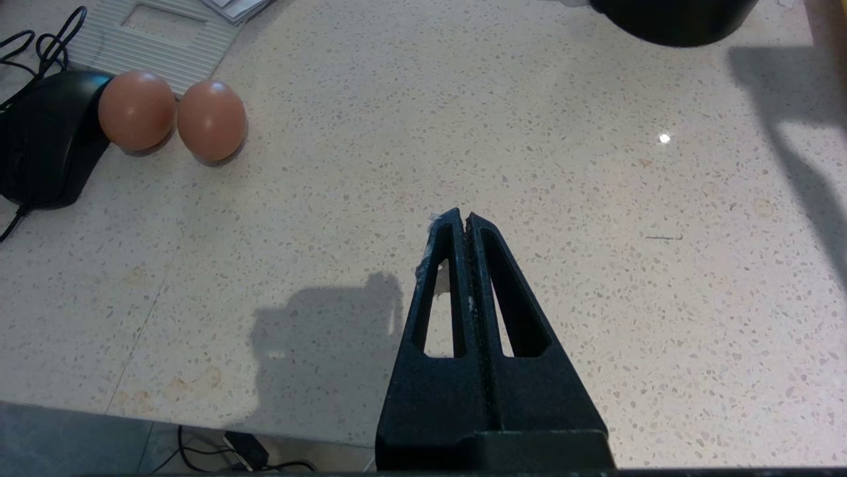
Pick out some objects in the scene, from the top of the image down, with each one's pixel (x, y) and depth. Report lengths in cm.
- white ridged plastic panel: [102, 44], 35.5 cm
- brown egg: [137, 110], 29.7 cm
- brown egg: [212, 120], 29.3 cm
- black computer mouse: [52, 138], 29.8 cm

